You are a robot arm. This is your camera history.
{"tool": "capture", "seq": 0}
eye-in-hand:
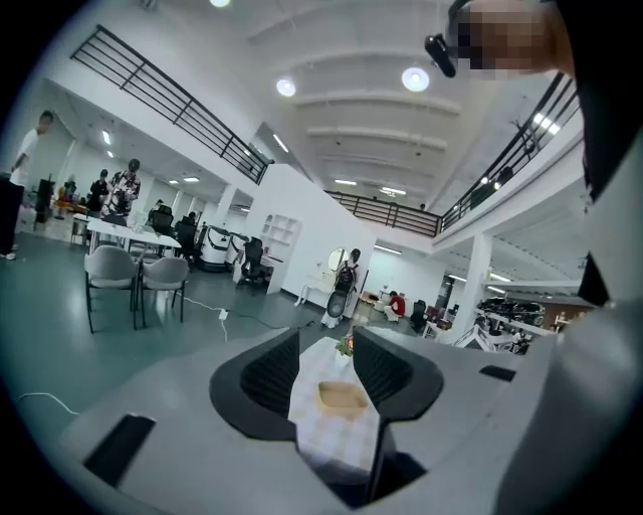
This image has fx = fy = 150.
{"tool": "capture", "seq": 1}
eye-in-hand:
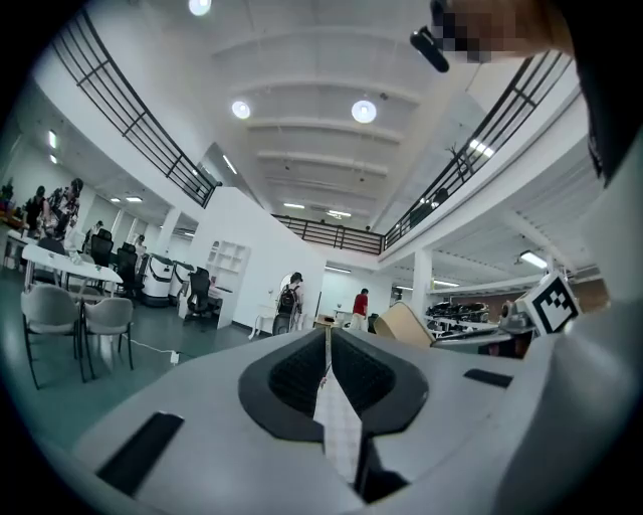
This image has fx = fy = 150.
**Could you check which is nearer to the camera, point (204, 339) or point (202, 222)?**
point (204, 339)

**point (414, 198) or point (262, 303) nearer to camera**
point (262, 303)

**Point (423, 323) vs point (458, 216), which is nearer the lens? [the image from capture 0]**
point (458, 216)

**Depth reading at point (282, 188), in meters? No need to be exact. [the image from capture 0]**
4.1

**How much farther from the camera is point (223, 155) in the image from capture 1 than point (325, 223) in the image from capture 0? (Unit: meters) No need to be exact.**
0.6

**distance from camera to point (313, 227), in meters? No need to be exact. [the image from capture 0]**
3.7

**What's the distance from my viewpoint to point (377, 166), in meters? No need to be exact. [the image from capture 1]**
5.2

